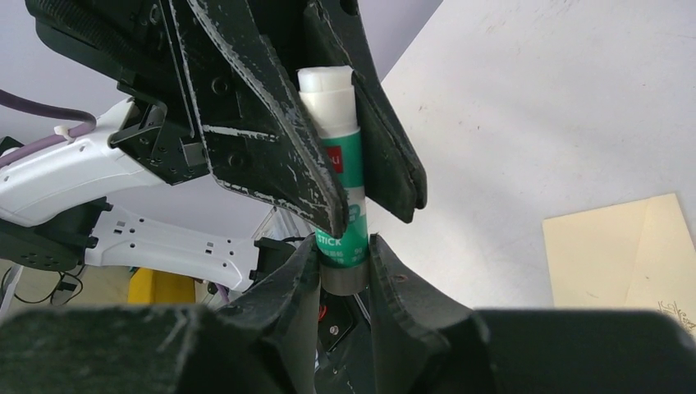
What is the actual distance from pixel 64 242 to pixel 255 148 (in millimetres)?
371

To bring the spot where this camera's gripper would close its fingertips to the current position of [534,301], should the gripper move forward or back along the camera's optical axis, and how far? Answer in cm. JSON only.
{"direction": "forward", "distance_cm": 20.4}

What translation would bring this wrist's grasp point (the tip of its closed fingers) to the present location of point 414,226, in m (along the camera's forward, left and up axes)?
(0.358, -0.096, -0.020)

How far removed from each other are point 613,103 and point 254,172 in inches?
16.18

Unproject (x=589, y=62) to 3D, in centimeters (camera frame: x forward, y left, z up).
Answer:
(41.4, -28.5, 16.2)

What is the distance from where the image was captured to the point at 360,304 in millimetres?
519

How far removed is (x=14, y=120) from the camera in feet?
1.871

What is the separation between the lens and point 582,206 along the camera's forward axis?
357 mm

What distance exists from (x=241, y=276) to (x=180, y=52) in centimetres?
38.2

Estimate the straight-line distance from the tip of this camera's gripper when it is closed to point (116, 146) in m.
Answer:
0.213

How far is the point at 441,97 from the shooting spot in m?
0.577

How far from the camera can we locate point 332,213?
102mm

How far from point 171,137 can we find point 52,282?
659mm

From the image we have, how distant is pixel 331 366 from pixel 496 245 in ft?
0.948

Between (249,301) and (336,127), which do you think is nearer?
(249,301)

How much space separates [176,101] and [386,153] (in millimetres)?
184

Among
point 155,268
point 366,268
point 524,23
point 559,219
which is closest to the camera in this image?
point 366,268

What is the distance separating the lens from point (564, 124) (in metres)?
0.406

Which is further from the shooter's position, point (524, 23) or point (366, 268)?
point (524, 23)

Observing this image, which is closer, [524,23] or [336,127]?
[336,127]

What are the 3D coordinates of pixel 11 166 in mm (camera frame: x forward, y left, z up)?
(300, 288, 29)

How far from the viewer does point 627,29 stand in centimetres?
39.9

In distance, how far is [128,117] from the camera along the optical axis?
0.885 ft

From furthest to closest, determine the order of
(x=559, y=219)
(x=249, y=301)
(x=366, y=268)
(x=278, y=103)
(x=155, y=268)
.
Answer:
(x=155, y=268) > (x=559, y=219) > (x=366, y=268) > (x=278, y=103) > (x=249, y=301)

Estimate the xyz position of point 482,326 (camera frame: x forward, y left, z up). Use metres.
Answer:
(0.035, -0.013, -0.012)

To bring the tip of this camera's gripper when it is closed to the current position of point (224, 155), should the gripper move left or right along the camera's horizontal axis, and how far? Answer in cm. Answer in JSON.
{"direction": "left", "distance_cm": 4.7}

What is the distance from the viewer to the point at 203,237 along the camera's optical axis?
18.49 inches
